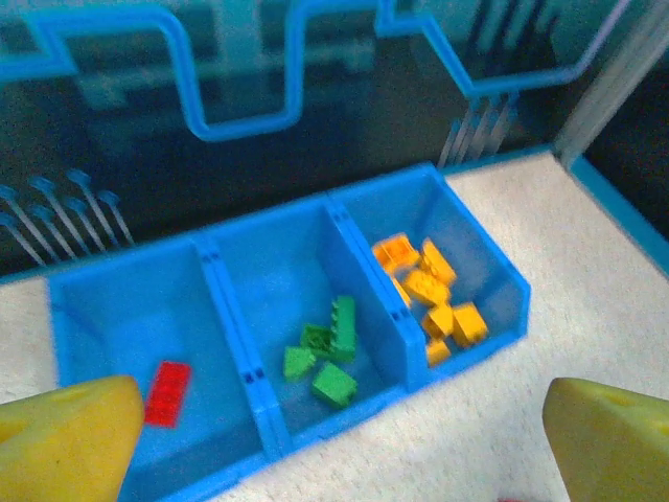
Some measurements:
**Suppose a tracker confused the two and placed the green lego at (332, 386) at the yellow brick at (470, 329)'s location. In the image, is its error toward the right or left?**
right

**If image x increased to the left instead, would the x of the yellow brick at (470, 329) minus the x of the green lego at (332, 386) be positive or negative?**
negative

**To slip past the blue tray at (214, 298) without contact, should the gripper travel along the left or right part of the frame?**
right

